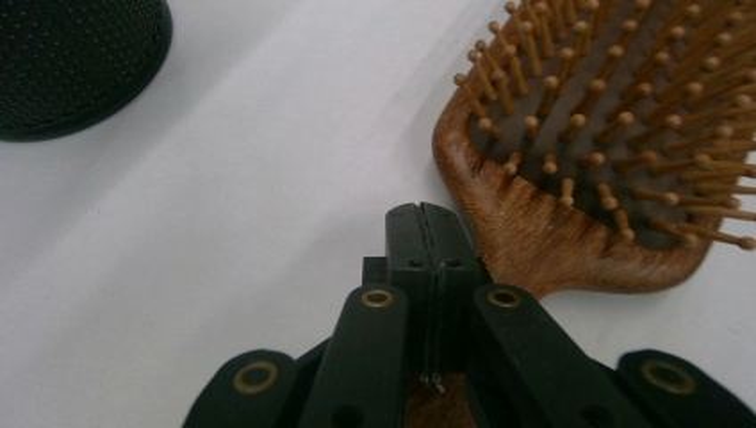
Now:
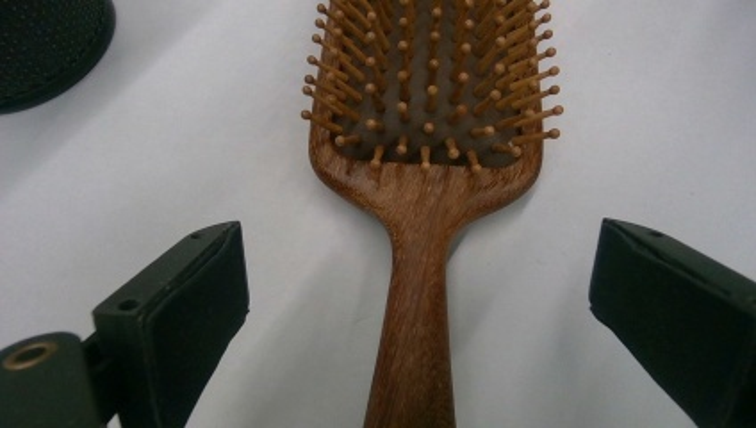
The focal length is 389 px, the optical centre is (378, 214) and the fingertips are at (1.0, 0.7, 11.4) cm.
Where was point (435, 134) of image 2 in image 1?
[592, 172]
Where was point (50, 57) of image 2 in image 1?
[104, 72]
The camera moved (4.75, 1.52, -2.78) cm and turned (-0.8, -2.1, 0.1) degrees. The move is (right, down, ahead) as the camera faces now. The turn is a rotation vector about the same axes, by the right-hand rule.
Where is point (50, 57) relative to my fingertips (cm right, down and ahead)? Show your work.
In image 1: (104, 72)
Lens distortion: small
Corrected for the turn = (104, 72) rotated by (0.8, 2.1, -0.1) degrees = (123, 70)
Shift in x = 123 - 50 = 73 px
Pixels from centre = 123 - 378 = -255 px
Depth = (focal length · move right - pixels from centre · move ahead) / shift = (389 · 4.75 - (-255) · (-2.78)) / 73 = (1847.75 - 708.9) / 73 = 1138.85 / 73 = 15.6 cm
Right of the camera ≈ -13.3 cm
Down from the camera ≈ -6.4 cm
From the fingertips = (right, down, depth) - fingertips = (-13.3, -6.4, 15.6) - (1.0, 0.7, 11.4) = (-14.3, -7.1, 4.2) cm
Would closing now pinch that exact spot? no
